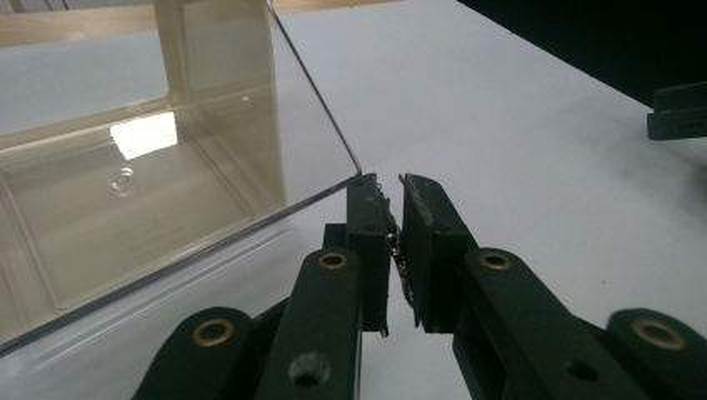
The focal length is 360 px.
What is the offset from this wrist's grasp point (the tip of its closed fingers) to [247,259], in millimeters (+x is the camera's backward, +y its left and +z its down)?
(-79, 66, 24)

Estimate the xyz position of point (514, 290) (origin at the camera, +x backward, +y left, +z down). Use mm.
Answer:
(-65, -29, 16)

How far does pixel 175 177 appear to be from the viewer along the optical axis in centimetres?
21.6

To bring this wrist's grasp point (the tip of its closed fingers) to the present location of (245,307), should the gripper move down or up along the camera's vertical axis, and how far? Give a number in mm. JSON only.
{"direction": "down", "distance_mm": 45}

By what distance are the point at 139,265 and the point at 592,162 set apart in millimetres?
362

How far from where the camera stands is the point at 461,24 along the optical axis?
49.7 centimetres

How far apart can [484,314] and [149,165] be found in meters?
0.217

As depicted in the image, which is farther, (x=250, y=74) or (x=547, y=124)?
(x=547, y=124)

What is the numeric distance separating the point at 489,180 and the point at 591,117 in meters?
0.202

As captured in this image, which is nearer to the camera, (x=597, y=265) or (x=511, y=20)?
(x=597, y=265)

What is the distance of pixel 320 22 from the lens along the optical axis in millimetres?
415

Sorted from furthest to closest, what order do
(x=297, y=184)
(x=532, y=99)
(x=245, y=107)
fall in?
(x=532, y=99)
(x=297, y=184)
(x=245, y=107)

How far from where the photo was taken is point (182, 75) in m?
0.241

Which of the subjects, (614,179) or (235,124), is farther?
(614,179)

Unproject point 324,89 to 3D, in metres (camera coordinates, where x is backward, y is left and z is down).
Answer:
(-0.320, 0.026, -0.098)

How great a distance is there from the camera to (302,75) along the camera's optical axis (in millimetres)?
329

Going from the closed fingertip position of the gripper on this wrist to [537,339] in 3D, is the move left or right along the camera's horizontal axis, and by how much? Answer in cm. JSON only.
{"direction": "right", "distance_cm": 1.8}

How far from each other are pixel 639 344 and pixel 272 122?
169mm

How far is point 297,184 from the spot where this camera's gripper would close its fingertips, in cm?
13.2

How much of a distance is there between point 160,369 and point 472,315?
5.6 cm

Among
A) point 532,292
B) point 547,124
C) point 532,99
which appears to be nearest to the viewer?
point 532,292

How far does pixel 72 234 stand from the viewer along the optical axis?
7.12 inches

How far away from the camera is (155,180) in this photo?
21.2 centimetres

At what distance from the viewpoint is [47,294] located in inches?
6.30

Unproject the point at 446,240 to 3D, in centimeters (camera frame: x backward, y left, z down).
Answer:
(-7.8, -2.0, 0.9)

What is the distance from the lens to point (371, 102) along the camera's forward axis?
1.051 feet
